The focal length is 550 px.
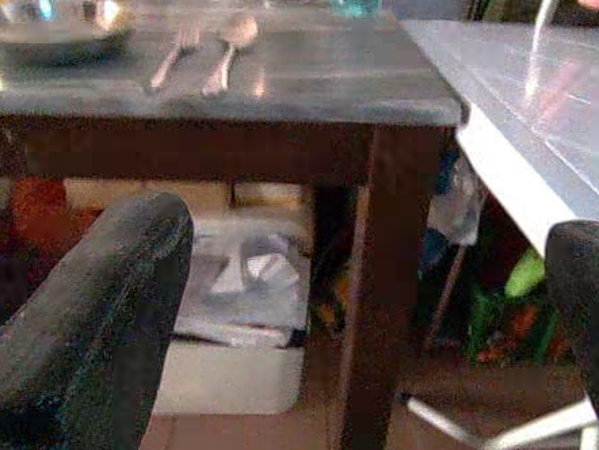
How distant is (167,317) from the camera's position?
0.297ft

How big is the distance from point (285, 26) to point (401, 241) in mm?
298

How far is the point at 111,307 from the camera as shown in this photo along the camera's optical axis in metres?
0.070

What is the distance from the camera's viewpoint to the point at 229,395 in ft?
3.281

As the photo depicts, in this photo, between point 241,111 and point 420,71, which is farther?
point 420,71

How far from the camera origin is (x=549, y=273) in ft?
0.330

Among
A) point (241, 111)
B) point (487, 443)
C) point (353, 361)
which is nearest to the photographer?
point (241, 111)

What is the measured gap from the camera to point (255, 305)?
2.959 ft

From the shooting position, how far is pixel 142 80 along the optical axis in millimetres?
465

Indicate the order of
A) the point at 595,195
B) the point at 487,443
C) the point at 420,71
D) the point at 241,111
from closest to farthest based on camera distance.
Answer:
the point at 595,195, the point at 241,111, the point at 420,71, the point at 487,443

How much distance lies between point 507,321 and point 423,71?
654 mm

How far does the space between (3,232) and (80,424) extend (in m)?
1.181

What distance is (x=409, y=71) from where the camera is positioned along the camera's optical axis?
0.514 metres

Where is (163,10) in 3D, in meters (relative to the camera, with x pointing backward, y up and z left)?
(-0.679, 0.267, 0.169)

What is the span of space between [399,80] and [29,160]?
0.337 metres

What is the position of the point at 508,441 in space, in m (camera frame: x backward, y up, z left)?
(-0.700, -0.276, -0.267)

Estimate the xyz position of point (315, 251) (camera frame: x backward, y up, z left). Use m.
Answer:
(-1.145, -0.054, -0.033)

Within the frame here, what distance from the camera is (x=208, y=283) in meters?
0.930

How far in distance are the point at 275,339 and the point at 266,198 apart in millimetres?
299

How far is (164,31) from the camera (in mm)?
588

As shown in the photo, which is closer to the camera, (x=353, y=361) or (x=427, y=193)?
(x=427, y=193)

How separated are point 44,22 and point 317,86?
299 millimetres

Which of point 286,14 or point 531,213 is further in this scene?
point 286,14
